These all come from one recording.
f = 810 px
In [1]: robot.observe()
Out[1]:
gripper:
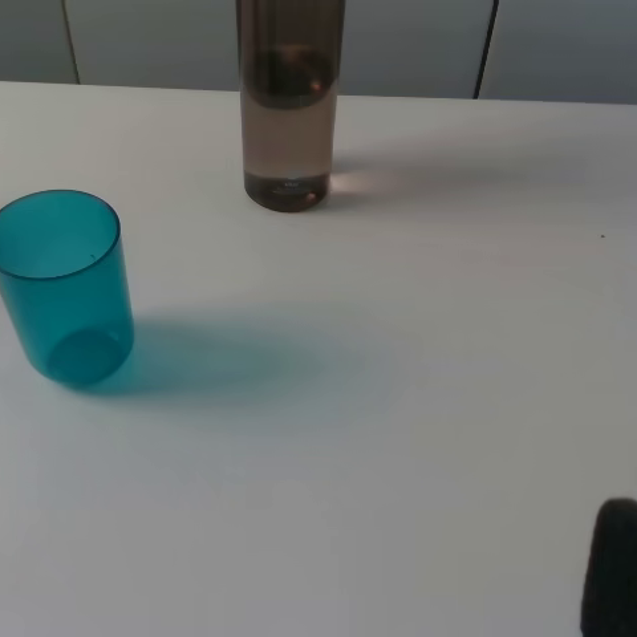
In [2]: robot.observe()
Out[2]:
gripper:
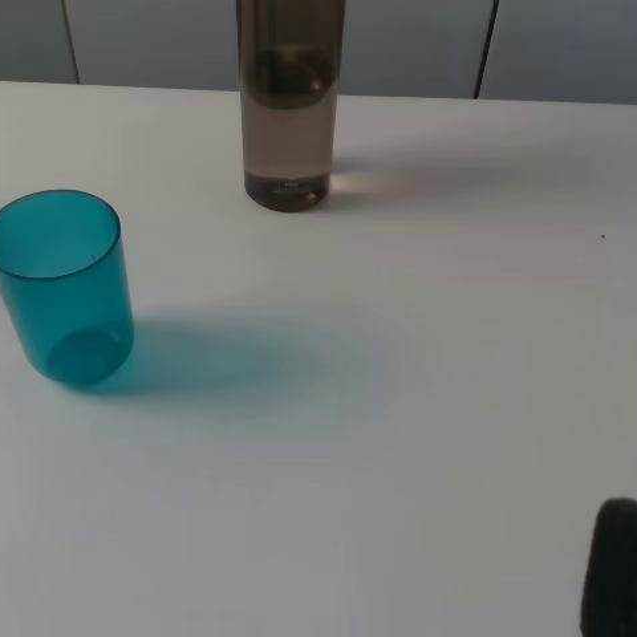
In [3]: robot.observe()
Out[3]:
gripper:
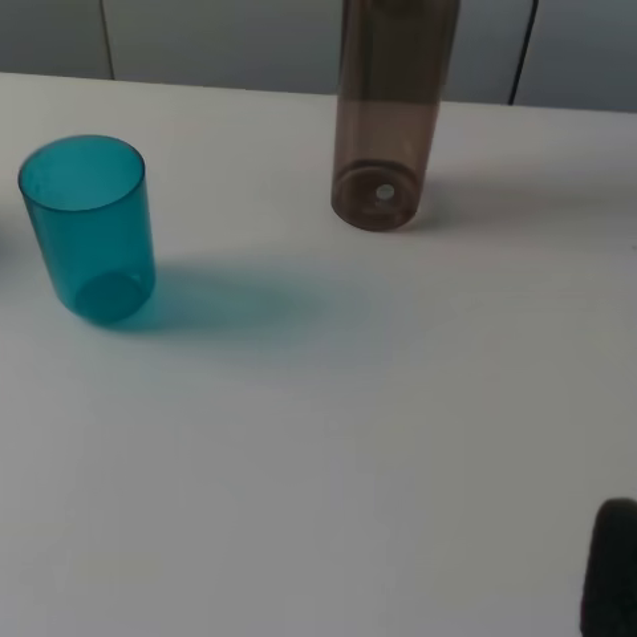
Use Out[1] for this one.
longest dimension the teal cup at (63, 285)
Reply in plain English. Looks like 0.113 m.
